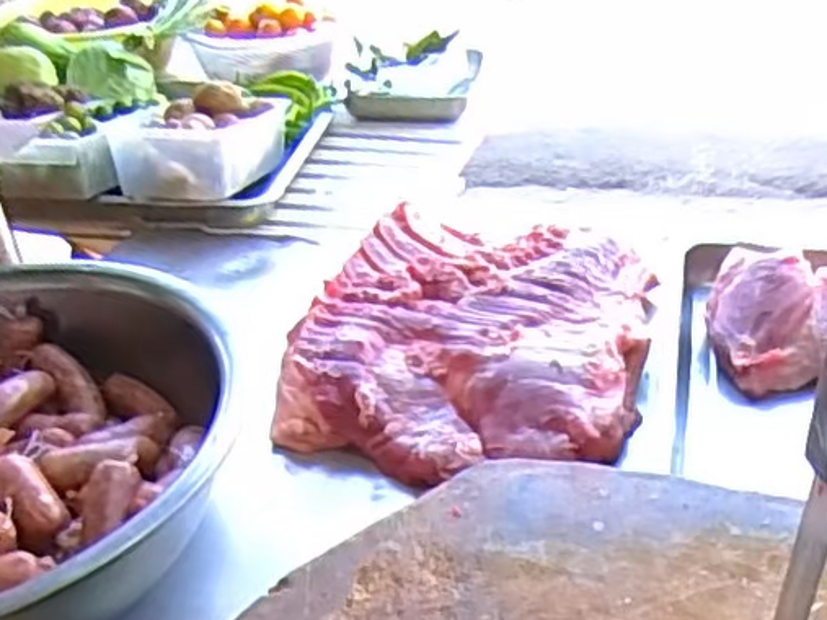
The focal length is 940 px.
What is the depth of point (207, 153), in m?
1.103
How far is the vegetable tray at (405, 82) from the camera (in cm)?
141.5
